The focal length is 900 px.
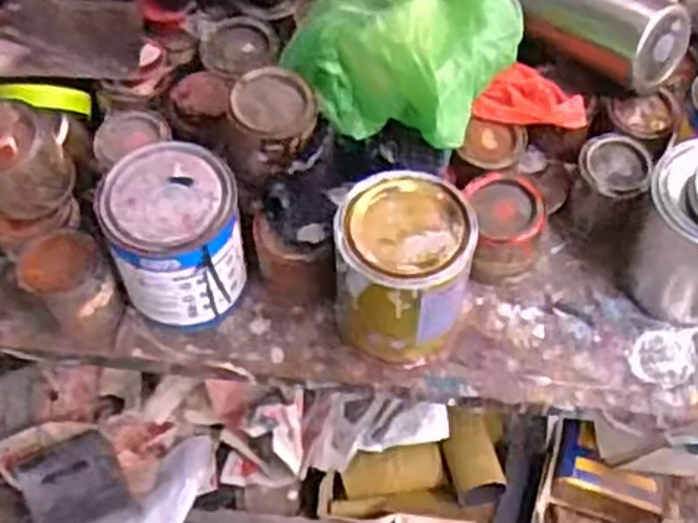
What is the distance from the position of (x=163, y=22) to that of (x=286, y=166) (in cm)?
21.9

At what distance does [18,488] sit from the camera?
1254 mm

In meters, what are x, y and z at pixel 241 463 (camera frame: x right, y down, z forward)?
(-0.153, 0.288, 1.288)

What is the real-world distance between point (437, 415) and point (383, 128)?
53.6 centimetres

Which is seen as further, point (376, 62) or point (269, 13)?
point (269, 13)

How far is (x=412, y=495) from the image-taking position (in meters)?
1.221

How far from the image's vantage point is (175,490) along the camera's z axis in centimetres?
121.1

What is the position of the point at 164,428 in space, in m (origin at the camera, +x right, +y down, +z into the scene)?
(-0.260, 0.236, 1.280)

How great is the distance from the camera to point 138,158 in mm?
711

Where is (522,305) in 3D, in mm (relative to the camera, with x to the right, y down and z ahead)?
(152, 39, 787)

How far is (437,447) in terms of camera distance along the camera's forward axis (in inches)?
47.87

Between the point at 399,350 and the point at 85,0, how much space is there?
429 millimetres

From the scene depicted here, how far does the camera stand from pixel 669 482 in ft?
4.612

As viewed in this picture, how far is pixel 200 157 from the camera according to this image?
712mm

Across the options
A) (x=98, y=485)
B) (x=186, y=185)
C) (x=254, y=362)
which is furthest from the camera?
(x=98, y=485)

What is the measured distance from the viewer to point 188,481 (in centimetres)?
122.2

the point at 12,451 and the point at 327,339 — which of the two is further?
the point at 12,451

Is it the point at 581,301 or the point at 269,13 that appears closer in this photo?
the point at 581,301

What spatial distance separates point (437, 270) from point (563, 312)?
180mm

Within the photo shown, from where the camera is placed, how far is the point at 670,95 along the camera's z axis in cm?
81.1

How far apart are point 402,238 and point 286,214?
4.90 inches

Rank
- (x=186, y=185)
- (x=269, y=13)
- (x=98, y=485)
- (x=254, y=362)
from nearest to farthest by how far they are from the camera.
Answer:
1. (x=186, y=185)
2. (x=254, y=362)
3. (x=269, y=13)
4. (x=98, y=485)

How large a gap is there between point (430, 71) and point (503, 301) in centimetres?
21.9
